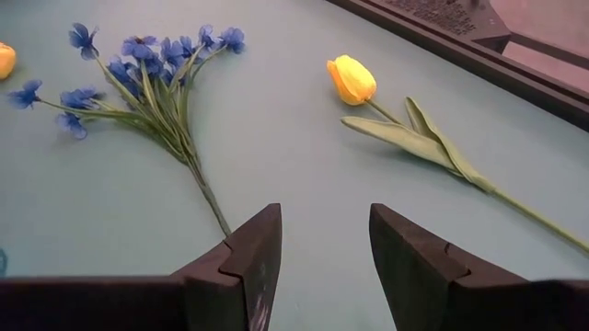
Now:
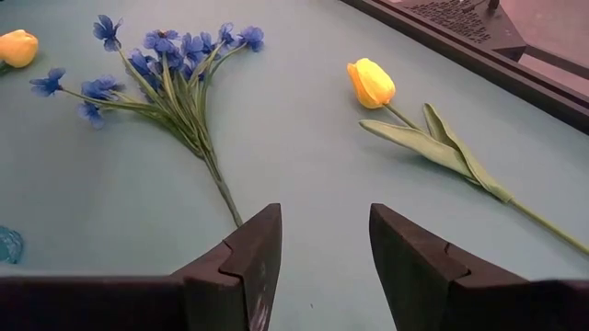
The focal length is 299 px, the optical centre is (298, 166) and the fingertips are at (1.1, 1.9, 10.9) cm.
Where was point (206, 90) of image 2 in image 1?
[187, 94]
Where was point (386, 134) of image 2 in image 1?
[369, 130]
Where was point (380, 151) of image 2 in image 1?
[363, 147]
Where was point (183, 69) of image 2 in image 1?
[164, 74]
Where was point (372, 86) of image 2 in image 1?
[352, 83]
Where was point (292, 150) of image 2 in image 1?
[276, 150]
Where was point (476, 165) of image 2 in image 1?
[458, 157]
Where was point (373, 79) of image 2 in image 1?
[353, 76]
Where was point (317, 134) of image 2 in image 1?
[300, 134]
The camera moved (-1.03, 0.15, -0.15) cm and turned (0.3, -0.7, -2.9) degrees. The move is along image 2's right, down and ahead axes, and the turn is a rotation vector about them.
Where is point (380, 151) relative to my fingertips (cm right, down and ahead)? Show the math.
In image 1: (363, 147)
Lens distortion: small
Without the rotation = (363, 147) rotated by (-0.3, 0.7, 2.9) degrees = (368, 152)
Disparity in x = 368 − 380 = -12 px
Pixels from centre = 368 − 298 = 70 px
Depth = (focal length × move right − pixels from centre × move ahead) / disparity = (299 × (-1.03) − 70 × (-0.15)) / (-12) = (-307.97 − (-10.5)) / (-12) = -297.47 / (-12) = 24.8 cm
Right of the camera = (x − centre x) × depth / focal length = (380 − 298) × 24.8 / 299 = 6.8 cm
Down from the camera = (y − centre y) × depth / focal length = (151 − 166) × 24.8 / 299 = -1.2 cm
From the fingertips = (right, down, depth) − fingertips = (6.8, -1.2, 24.8) − (1.1, 1.9, 10.9) = (5.7, -3.1, 13.9) cm
Would the fingertips close on that exact spot? no
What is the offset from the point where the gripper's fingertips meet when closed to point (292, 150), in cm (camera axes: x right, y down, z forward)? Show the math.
In image 1: (276, 150)
Lens distortion: small, but the point shifts too little to triangulate reliably
Depth by eye ≈ 26.5 cm
Right of the camera = (x − centre x) × depth / focal length = (292 − 298) × 26.5 / 299 = -0.5 cm
Down from the camera = (y − centre y) × depth / focal length = (150 − 166) × 26.5 / 299 = -1.4 cm
From the fingertips = (right, down, depth) − fingertips = (-0.5, -1.4, 26.5) − (1.1, 1.9, 10.9) = (-1.6, -3.3, 15.6) cm
Would the fingertips close on that exact spot? no
